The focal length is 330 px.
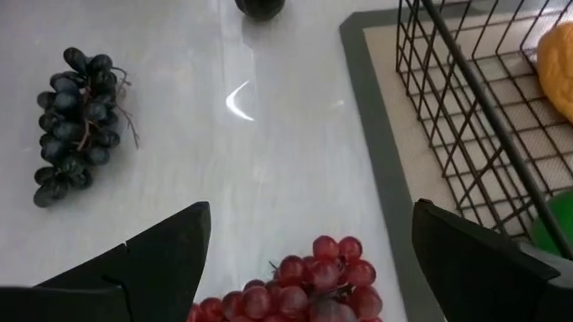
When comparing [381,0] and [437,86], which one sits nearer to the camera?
[437,86]

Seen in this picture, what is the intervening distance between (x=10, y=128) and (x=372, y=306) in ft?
1.163

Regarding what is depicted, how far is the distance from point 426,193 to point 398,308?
9.0 cm

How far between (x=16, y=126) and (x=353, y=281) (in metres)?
0.335

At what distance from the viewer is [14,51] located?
14.06 inches

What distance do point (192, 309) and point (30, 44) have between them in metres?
0.346

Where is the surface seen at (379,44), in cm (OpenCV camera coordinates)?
(9.4, -11.7, 33.1)

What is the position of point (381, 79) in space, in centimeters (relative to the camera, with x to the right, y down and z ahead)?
(9.0, -7.7, 31.2)

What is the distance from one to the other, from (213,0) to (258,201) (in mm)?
250

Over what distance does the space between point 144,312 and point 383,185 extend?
0.226 meters

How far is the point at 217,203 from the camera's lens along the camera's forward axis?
0.875 ft

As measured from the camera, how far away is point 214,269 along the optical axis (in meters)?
0.243

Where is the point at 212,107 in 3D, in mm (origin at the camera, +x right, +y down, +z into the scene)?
(-69, -50, 309)

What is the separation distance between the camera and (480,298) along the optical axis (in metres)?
0.075

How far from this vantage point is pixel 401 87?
307 mm

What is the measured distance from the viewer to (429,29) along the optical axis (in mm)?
338

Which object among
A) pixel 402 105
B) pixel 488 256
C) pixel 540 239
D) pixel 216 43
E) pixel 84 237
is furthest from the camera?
pixel 216 43

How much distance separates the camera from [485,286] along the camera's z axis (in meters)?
0.073

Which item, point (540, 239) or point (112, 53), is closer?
point (540, 239)

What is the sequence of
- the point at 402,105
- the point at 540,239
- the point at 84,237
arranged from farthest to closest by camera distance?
the point at 402,105, the point at 84,237, the point at 540,239

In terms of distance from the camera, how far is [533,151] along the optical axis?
10.72 inches

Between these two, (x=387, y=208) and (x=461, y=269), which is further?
(x=387, y=208)

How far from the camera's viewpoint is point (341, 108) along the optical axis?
301 mm
